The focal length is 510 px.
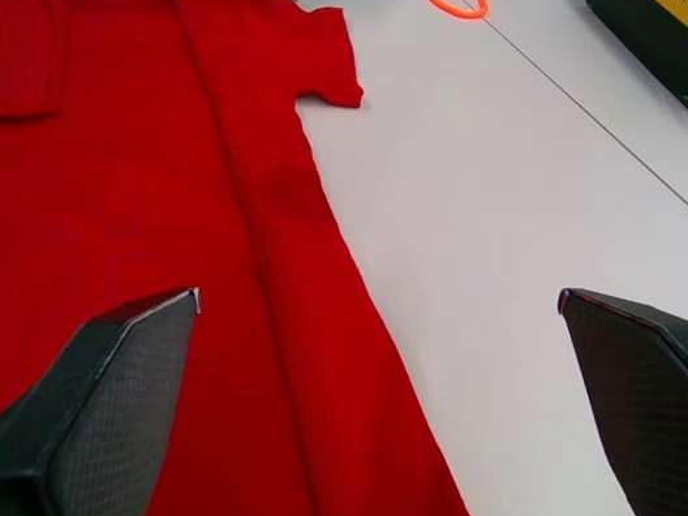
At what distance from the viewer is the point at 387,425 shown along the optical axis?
17.1 centimetres

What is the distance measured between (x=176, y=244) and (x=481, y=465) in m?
0.146

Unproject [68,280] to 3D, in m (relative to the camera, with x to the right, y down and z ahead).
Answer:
(-0.107, 0.009, 0.199)

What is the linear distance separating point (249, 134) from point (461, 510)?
0.195 m

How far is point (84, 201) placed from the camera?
225mm

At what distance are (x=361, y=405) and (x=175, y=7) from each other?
11.60 inches

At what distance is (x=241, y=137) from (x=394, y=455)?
0.560ft

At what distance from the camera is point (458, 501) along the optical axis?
6.18 inches

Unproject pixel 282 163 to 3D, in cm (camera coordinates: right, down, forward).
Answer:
(-3.0, -4.6, 25.1)

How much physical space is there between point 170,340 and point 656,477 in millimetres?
77

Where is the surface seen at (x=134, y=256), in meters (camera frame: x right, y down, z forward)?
(-0.085, -0.001, 0.209)

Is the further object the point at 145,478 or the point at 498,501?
the point at 498,501

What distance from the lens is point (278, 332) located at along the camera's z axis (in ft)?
0.624

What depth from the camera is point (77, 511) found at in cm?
5.8

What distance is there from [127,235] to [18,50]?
0.491ft

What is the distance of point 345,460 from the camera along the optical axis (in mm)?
162

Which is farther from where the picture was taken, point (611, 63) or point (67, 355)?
point (611, 63)

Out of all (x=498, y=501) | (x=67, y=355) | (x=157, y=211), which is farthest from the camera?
(x=157, y=211)

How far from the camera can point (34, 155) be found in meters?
0.238

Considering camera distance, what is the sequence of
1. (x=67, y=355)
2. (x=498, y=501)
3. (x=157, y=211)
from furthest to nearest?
(x=157, y=211) → (x=498, y=501) → (x=67, y=355)

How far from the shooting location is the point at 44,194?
8.83 inches

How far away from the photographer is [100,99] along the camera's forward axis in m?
0.270
